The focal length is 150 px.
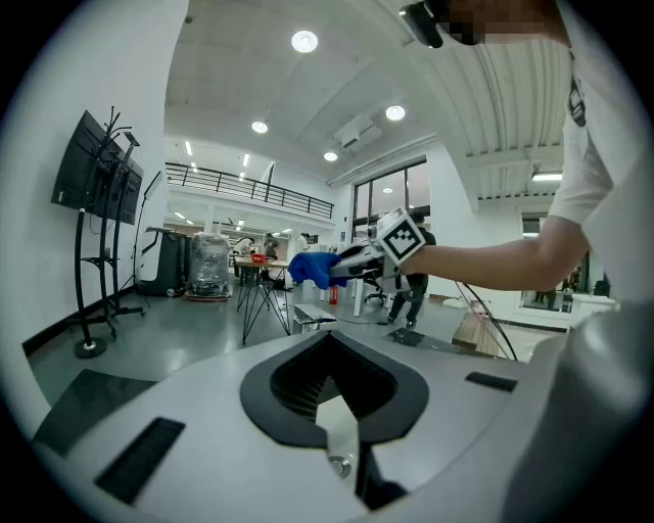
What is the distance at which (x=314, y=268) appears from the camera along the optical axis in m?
0.270

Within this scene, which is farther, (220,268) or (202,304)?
(220,268)

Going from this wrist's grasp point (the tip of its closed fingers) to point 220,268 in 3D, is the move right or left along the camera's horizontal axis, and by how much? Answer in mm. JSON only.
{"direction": "left", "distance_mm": 1714}

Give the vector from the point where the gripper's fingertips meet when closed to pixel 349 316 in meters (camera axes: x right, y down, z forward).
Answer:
(0.337, 0.851, 2.146)

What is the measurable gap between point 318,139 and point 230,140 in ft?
11.180

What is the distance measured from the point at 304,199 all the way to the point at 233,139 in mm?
3743

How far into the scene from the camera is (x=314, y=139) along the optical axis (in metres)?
5.348

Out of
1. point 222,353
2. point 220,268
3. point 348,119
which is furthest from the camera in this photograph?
point 348,119

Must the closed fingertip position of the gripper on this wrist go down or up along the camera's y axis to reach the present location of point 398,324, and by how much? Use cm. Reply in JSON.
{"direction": "down", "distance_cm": 91.9}

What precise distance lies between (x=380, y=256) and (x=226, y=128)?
23.466ft

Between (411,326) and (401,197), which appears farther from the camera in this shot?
(401,197)

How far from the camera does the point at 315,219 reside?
668.5 cm

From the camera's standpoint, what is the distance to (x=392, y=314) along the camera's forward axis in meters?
2.025

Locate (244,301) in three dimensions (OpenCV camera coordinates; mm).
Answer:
(-1356, 735, 2300)

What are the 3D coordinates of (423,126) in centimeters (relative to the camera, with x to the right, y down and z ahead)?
(303.0, -414.4, 349.6)

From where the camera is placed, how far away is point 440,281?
3.557 metres

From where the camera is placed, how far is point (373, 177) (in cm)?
584.3

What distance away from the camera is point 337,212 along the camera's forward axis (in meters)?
7.177

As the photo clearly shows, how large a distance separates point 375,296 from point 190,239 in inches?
150.87

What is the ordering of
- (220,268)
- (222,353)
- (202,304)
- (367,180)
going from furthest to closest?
(367,180), (220,268), (202,304), (222,353)

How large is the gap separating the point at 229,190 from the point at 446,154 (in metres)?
7.309

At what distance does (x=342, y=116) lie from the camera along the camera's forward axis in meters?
4.169

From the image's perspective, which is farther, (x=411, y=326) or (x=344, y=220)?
(x=344, y=220)

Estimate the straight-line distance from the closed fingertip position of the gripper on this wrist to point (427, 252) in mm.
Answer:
239

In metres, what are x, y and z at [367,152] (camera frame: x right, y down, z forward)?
(1.604, -4.211, 5.403)

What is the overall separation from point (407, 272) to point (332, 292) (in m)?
2.552

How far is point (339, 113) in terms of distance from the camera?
406.1 centimetres
